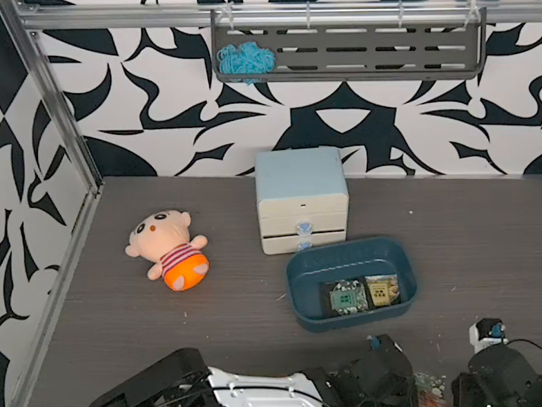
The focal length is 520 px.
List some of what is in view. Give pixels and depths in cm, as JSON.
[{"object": "white blue drawer cabinet", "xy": [303, 193], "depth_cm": 98.6}, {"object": "blue scrunchie bundle", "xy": [250, 57], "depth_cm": 92.5}, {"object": "pink plush doll", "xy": [165, 239], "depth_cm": 102.0}, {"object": "teal plastic storage box", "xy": [362, 278], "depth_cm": 104.2}]
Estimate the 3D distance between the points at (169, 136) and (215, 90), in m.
0.17
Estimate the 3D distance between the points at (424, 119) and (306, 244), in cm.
38.5
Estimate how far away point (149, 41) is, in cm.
99.4
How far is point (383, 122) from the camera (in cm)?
115.4
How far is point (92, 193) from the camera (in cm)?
125.6
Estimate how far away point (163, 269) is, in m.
1.00
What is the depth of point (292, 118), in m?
1.14
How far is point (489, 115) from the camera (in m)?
1.14
